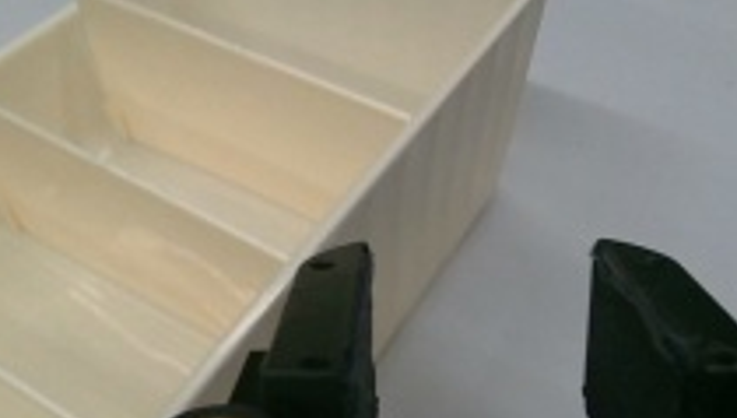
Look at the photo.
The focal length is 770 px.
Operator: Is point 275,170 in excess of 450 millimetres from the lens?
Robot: Nope
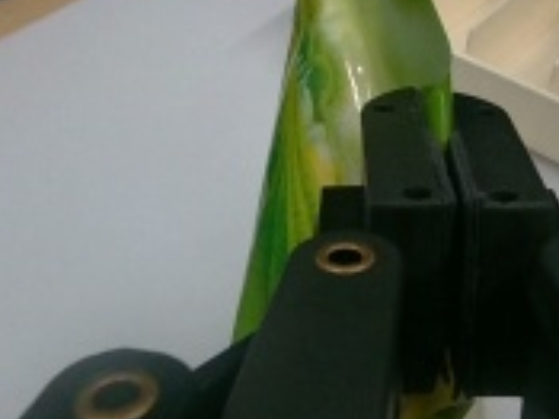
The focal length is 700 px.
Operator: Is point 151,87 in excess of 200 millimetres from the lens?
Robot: Yep
